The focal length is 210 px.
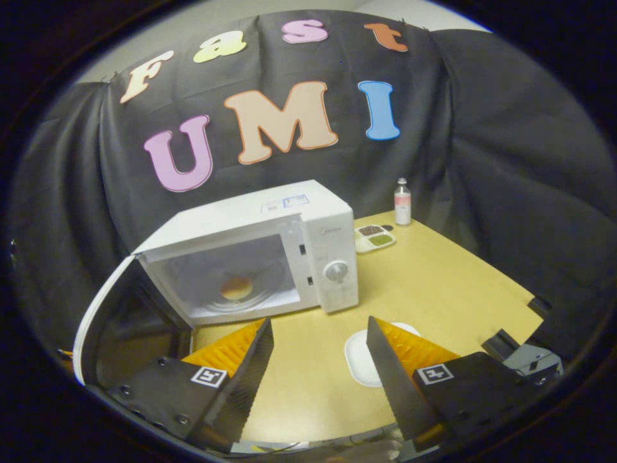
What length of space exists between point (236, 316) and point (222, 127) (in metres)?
0.67

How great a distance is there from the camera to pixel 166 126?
1.779 feet

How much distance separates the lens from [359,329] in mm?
365

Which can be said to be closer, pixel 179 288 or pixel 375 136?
pixel 179 288

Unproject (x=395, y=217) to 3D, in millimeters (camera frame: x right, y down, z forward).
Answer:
(335, -65, 740)

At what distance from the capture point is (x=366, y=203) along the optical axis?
0.82m

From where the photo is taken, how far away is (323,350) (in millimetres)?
330

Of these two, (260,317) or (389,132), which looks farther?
(389,132)

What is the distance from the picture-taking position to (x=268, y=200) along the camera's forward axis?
1.496 ft

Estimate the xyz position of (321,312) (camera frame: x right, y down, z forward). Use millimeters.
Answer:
(28, 209, 431)

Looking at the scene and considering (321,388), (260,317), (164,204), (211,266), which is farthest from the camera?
(164,204)

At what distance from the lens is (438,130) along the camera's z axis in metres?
0.72

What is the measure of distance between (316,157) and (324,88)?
322 mm

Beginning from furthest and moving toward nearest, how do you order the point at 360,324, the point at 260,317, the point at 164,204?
the point at 164,204 > the point at 260,317 > the point at 360,324

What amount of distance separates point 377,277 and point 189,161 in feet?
2.52

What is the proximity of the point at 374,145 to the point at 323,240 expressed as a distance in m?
0.61

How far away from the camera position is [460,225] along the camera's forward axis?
858 mm

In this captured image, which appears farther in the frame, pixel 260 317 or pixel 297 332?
pixel 260 317

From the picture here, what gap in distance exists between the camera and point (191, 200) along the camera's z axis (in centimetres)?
69.0

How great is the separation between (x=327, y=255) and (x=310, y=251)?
0.03 meters

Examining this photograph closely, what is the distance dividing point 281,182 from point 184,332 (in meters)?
0.63

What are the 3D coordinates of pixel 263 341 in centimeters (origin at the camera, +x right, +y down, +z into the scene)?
(-3.1, 8.1, 11.3)

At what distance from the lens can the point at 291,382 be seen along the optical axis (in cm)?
26.6
